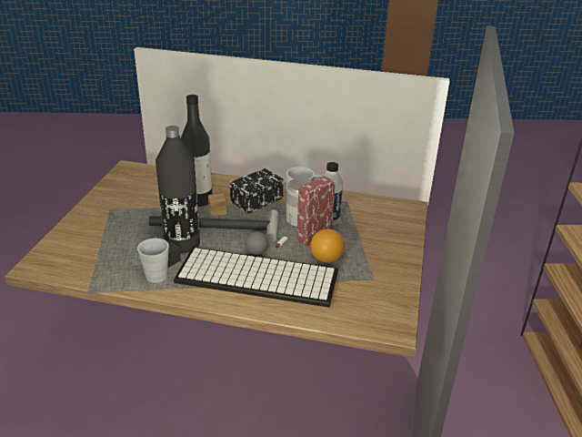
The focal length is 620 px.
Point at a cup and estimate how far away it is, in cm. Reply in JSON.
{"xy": [154, 263], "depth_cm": 136.6}
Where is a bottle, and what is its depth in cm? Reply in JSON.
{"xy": [177, 192], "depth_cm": 140.7}
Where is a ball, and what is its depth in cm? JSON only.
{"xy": [256, 243], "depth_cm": 146.7}
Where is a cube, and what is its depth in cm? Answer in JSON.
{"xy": [217, 204], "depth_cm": 162.9}
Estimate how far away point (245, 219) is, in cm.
158.9
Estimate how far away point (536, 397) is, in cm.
209.9
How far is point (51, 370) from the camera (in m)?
2.15
